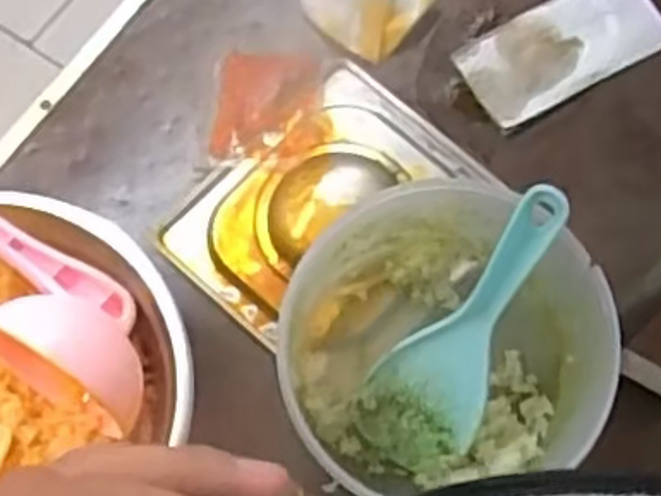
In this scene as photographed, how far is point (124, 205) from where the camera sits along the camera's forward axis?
665 mm

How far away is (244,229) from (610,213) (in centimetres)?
23.5

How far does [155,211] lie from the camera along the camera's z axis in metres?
0.663

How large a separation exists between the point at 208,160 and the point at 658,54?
30.7 centimetres

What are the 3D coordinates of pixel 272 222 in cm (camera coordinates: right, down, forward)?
(-3.6, -1.6, 63.8)

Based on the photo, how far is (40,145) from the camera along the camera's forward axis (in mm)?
677

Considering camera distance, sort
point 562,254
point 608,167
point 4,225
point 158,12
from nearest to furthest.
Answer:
point 562,254 → point 4,225 → point 608,167 → point 158,12

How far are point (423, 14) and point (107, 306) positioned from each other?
28.5 cm

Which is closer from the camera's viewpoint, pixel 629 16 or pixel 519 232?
pixel 519 232

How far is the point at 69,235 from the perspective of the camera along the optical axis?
0.581 meters

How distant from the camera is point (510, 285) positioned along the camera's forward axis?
53.2 centimetres

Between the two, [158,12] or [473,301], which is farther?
[158,12]

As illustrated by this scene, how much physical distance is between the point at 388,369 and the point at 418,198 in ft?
0.345

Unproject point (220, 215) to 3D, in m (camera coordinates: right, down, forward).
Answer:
(-0.069, -0.021, 0.646)

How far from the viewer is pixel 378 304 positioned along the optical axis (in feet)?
2.041

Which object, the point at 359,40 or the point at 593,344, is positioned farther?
the point at 359,40

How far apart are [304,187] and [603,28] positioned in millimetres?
232

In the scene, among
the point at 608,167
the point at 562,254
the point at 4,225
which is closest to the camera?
the point at 562,254

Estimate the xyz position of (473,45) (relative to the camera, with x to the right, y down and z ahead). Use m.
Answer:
(0.096, -0.137, 0.674)

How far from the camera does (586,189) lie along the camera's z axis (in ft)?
2.108

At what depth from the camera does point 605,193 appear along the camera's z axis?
0.639 metres

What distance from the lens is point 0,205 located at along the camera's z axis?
580 millimetres

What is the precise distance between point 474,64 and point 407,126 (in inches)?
2.48
